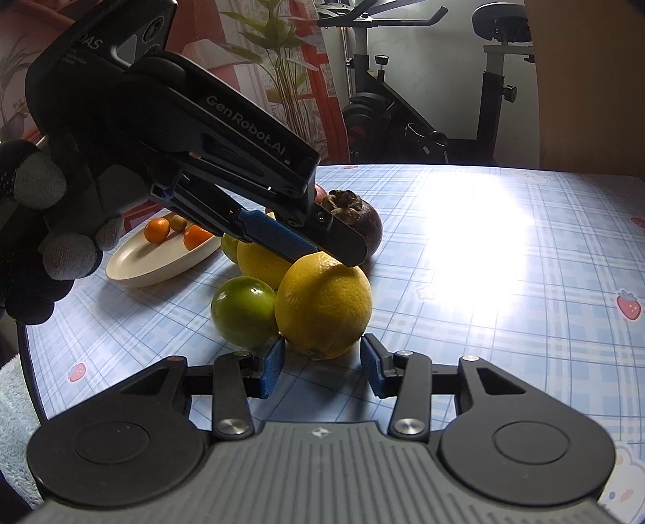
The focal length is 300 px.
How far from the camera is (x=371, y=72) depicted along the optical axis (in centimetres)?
102.2

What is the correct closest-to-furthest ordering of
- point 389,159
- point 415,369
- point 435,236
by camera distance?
1. point 415,369
2. point 435,236
3. point 389,159

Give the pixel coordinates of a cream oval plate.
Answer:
(161, 262)

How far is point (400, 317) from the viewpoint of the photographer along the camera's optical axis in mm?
188

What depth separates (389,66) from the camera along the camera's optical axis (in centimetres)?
118.4

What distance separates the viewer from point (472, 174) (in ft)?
1.18

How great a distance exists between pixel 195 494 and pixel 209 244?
0.28 m

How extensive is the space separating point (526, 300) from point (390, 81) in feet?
4.62

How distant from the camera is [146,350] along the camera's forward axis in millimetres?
214

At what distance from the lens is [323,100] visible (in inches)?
41.52

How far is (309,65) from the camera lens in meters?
0.96

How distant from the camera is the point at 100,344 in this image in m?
0.23

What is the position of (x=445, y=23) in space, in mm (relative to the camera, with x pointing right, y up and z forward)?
(501, 978, 838)

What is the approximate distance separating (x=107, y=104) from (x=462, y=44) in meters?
1.29

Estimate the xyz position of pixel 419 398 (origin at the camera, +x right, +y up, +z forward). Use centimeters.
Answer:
(2.5, -3.3, 6.9)

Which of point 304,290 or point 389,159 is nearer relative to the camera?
point 304,290

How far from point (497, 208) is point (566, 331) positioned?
0.17 m

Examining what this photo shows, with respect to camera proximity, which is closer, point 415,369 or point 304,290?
point 415,369

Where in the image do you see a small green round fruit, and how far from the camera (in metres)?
[244, 312], 0.173 metres
